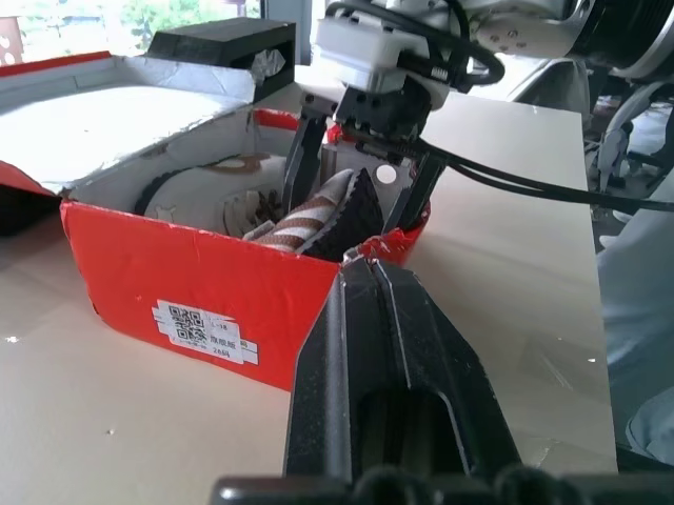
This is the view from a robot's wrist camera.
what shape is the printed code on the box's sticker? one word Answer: square
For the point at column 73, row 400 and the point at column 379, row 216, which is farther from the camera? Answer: The point at column 379, row 216 is farther.
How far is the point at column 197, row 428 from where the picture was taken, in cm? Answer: The camera is 19.7 centimeters from the point at column 197, row 428.
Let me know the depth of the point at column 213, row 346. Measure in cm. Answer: 22.2 centimeters from the camera.
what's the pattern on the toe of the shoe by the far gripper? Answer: brown and white stripes
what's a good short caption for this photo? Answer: robot gripper reaching into a shoebox
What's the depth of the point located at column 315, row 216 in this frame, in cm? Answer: The camera is 24.8 centimeters from the point located at column 315, row 216.
